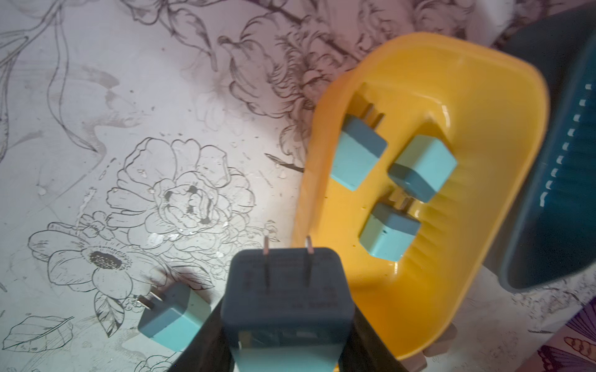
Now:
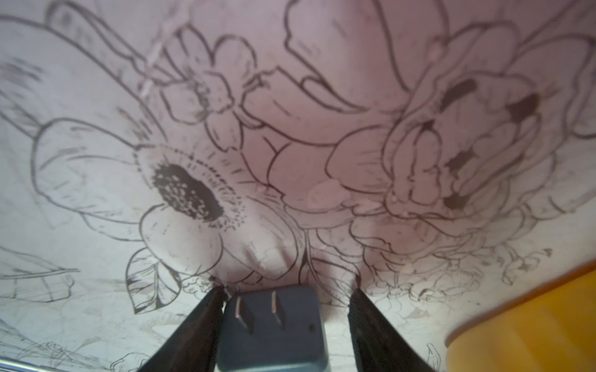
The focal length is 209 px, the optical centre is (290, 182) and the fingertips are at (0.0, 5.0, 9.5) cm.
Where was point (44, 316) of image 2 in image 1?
[62, 359]
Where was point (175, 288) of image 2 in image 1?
[121, 310]
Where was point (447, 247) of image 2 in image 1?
[224, 237]
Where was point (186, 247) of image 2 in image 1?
[115, 284]
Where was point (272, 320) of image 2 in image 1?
[160, 302]
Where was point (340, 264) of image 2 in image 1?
[187, 264]
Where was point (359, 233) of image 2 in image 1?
[181, 248]
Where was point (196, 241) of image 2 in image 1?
[118, 279]
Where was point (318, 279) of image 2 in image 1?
[183, 276]
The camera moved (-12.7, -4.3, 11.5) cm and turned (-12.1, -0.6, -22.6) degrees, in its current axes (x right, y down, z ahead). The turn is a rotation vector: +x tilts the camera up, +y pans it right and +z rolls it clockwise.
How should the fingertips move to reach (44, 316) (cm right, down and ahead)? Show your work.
In image 1: (62, 359)
Lens distortion: small, but non-square pixels can throw off triangulation
Estimated depth ~ 10.4 cm
Right of the camera ~ -12.3 cm
Down from the camera ~ 6.3 cm
From the fingertips = (right, down, depth) - fingertips = (-12.3, 6.3, 10.4) - (0.0, 5.0, 9.5) = (-12.3, 1.3, 0.9) cm
Is that point where the fingertips would close? no
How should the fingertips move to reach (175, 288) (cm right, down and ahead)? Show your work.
In image 1: (121, 310)
Lens distortion: small, but non-square pixels can throw off triangulation
Estimated depth ~ 9.3 cm
Right of the camera ~ -5.1 cm
Down from the camera ~ 4.4 cm
From the fingertips = (right, down, depth) - fingertips = (-5.1, 4.4, 9.3) - (0.0, 5.0, 9.5) = (-5.1, -0.6, -0.2) cm
Is that point where the fingertips would close? no
